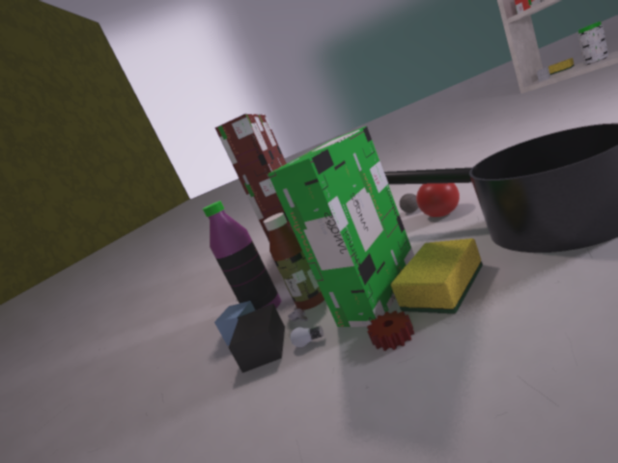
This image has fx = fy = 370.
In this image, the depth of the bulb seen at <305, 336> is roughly 0.43 metres.
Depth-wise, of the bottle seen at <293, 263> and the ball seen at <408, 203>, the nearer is the bottle.
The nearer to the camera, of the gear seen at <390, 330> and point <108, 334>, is the gear seen at <390, 330>.
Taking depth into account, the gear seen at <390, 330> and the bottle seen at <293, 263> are 0.18 metres apart.
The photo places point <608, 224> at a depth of 0.38 metres.
